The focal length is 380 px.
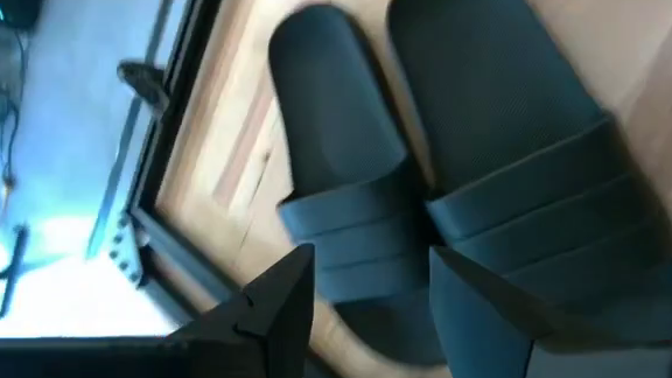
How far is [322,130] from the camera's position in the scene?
27.6cm

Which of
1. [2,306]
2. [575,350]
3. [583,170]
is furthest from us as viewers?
[2,306]

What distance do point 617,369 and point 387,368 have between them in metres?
0.261

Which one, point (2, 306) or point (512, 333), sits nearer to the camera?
point (512, 333)

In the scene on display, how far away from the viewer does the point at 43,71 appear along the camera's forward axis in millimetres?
2416

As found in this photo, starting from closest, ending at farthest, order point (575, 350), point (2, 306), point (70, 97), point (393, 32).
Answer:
point (575, 350), point (393, 32), point (70, 97), point (2, 306)

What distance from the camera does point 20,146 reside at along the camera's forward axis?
102.03 inches

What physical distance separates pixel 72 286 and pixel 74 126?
976mm

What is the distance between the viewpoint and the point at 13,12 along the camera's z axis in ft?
7.878

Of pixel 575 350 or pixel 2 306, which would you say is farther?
pixel 2 306

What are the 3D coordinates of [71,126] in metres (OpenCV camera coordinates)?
(-1.574, -0.372, 2.272)

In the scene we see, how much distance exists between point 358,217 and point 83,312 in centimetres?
265.8

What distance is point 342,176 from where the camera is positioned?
26.8 cm

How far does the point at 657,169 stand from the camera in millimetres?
196

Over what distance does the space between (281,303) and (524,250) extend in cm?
15.7

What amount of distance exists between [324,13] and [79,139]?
97.62 inches

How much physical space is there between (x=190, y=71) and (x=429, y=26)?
238mm

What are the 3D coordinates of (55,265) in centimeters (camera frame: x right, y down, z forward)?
(-179.3, 48.9, 241.6)

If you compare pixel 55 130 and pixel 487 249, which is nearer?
pixel 487 249

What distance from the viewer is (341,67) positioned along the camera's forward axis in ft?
0.859

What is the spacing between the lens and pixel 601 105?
208 mm

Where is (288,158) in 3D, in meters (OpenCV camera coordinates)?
(-0.036, -0.023, 0.289)

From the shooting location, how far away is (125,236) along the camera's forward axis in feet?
1.299
